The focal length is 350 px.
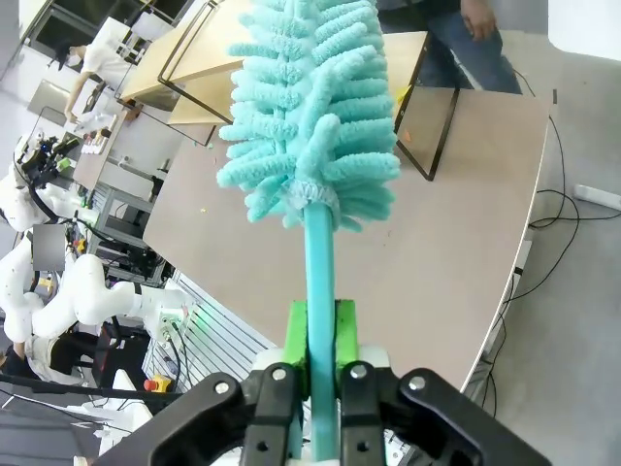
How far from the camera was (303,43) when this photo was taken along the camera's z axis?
120mm

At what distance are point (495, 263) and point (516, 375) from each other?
90.2 centimetres

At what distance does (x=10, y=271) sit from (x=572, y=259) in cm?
194.9

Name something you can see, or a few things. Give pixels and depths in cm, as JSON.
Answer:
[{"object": "teal fluffy duster", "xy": [310, 108], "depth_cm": 11.6}]

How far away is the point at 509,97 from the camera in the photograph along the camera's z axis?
51.4cm

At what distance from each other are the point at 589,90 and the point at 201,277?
1.693m

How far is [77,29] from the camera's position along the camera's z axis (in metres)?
3.624

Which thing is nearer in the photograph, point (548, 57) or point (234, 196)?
point (234, 196)

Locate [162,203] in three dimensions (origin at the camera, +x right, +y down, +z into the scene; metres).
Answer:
(-0.545, -0.132, 1.200)

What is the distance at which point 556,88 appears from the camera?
3.878 ft

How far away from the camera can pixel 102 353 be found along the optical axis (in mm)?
2084

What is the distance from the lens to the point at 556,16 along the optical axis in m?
0.470

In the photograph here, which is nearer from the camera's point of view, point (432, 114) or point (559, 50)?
point (432, 114)

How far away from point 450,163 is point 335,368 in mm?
532

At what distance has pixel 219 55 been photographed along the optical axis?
472 millimetres

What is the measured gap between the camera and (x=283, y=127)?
11.8cm

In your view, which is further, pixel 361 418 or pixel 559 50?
pixel 559 50

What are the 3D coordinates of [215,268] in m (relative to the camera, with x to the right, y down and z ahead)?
(-0.248, 0.075, 0.886)
